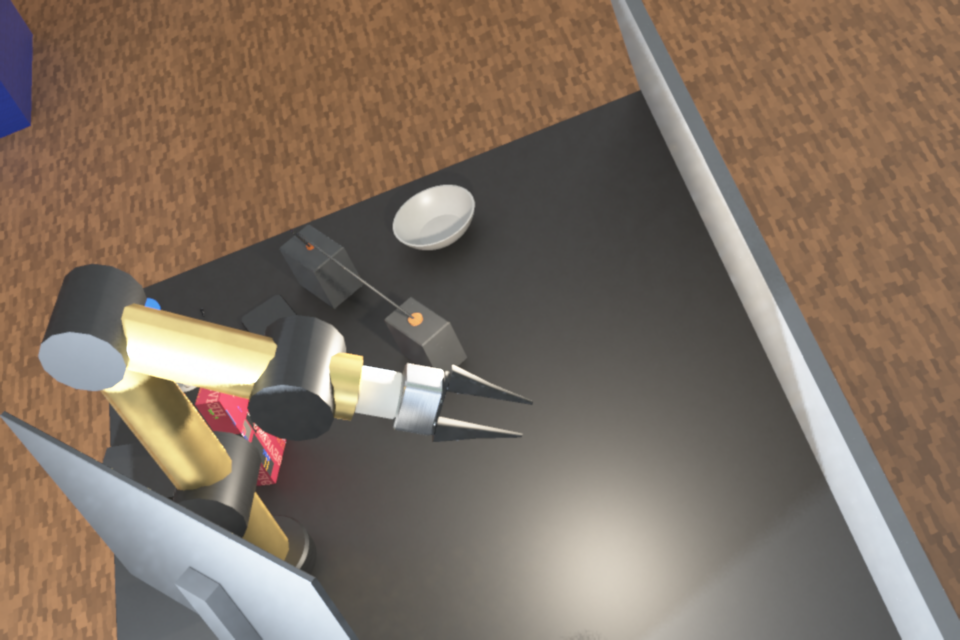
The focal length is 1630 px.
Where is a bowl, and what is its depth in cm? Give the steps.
Position in the image: (434, 217)
Opposite edges: (395, 217), (472, 217)
Span in the image = 472 - 395 = 77 px
Physical span ~ 12.4 cm
Depth = focal length * physical span / span in the image = 1630 * 12.4 / 77 = 262.5 cm
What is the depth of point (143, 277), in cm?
427.6
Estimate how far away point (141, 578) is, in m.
2.134
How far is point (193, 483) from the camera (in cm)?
203.5
